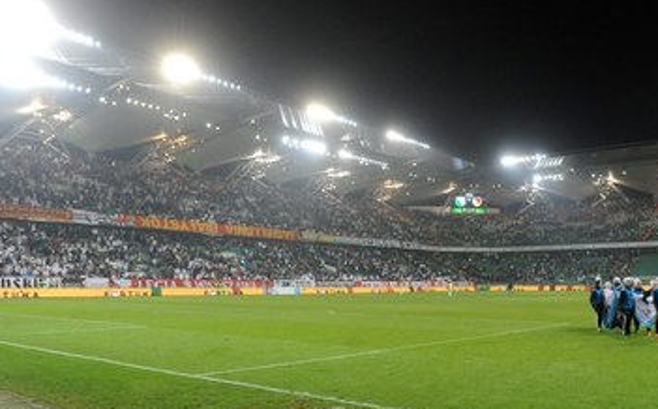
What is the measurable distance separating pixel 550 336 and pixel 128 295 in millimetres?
36399

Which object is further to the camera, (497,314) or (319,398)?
(497,314)

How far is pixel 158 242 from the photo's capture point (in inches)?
2377

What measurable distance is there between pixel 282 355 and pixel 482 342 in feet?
19.4

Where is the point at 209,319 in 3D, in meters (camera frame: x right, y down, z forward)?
(-4.46, 4.38, 23.98)

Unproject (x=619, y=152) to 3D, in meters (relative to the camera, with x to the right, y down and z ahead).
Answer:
(33.94, -6.06, 69.33)

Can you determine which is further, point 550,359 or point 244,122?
point 244,122

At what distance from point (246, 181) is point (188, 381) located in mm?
66869

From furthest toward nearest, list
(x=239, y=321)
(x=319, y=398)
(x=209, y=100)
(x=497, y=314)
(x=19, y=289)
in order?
(x=209, y=100), (x=19, y=289), (x=497, y=314), (x=239, y=321), (x=319, y=398)

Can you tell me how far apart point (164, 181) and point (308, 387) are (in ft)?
196

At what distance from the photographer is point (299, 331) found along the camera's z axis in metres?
19.5

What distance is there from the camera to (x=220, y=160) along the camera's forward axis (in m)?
70.5

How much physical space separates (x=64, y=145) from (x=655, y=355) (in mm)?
59950

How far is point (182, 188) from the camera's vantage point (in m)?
67.7

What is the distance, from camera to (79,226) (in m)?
56.1

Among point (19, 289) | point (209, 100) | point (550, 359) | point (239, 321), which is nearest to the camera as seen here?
point (550, 359)

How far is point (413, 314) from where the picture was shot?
28645 mm

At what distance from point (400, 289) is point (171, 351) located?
54.1m

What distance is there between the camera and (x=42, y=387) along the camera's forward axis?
33.2 feet

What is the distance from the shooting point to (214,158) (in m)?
69.8

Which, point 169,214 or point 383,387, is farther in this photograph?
point 169,214

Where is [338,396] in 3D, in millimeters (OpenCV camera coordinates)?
(150, 2807, 8981)

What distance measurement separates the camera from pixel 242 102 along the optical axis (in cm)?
5167
